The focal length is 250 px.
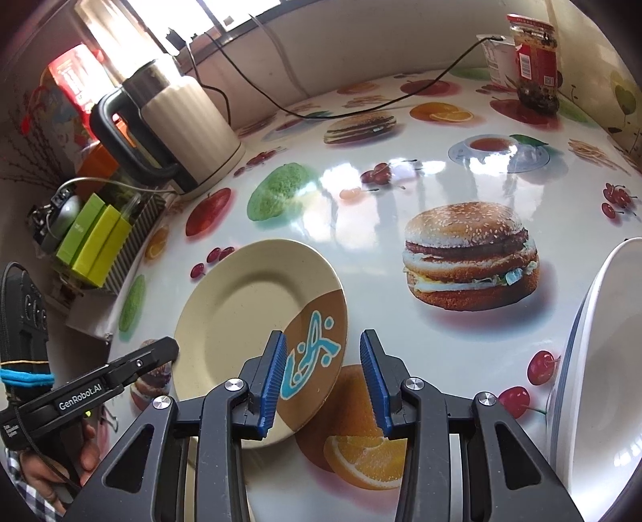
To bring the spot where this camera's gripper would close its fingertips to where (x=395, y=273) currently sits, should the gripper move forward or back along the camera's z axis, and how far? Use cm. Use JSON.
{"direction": "forward", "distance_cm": 2.2}

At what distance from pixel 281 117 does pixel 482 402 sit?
0.505 meters

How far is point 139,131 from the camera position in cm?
23.3

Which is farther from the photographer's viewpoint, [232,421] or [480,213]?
[480,213]

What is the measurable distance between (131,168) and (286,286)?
0.269 metres

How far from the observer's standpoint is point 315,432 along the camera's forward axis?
119mm

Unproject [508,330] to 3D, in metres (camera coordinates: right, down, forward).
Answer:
(0.103, 0.031, 0.104)

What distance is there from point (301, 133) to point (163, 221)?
28.0cm

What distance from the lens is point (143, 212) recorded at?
15.20 inches

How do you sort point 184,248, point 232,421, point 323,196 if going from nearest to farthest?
point 232,421
point 323,196
point 184,248

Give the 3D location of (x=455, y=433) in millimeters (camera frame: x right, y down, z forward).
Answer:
(47, 55, 63)

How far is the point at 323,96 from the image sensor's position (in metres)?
0.389

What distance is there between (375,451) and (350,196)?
0.621 feet

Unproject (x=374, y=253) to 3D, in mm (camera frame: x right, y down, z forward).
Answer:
(37, -13, 165)

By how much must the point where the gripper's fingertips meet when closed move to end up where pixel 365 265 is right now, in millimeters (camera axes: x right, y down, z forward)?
(29, -41, 34)

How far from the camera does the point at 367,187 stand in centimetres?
20.2

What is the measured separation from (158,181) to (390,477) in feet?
1.282

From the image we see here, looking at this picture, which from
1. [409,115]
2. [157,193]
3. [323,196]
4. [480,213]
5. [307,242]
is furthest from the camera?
[157,193]

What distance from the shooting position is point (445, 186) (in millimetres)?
170

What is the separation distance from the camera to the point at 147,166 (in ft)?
0.796

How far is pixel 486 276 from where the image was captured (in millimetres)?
124

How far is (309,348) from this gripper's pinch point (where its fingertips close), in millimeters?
11

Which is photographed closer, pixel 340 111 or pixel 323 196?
pixel 323 196

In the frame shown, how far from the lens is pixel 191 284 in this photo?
23.6cm

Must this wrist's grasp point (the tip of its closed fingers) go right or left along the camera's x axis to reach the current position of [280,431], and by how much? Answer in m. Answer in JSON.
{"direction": "left", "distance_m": 0.022}

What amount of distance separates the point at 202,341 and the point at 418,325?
0.157 meters

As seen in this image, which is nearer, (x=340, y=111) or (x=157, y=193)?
(x=340, y=111)
